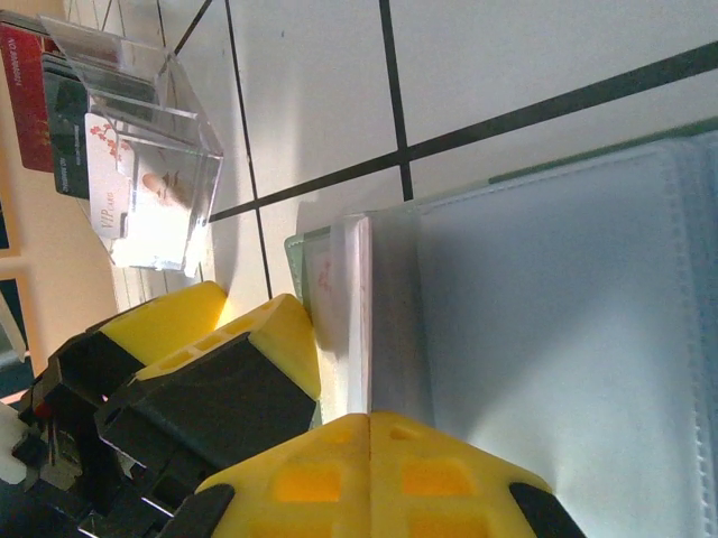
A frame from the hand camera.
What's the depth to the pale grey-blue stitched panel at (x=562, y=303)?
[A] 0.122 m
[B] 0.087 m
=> B
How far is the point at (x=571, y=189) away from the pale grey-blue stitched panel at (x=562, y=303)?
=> 0.022 m
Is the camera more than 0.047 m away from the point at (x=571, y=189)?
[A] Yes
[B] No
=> A
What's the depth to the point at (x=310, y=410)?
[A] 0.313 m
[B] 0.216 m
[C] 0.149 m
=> C
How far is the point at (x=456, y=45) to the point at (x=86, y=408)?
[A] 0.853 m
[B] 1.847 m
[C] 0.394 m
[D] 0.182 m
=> D
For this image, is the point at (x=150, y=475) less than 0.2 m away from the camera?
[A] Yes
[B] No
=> A
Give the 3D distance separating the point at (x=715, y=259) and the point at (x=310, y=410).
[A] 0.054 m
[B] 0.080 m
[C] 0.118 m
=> C
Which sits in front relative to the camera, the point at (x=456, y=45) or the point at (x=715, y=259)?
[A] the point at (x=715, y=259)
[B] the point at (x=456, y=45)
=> A
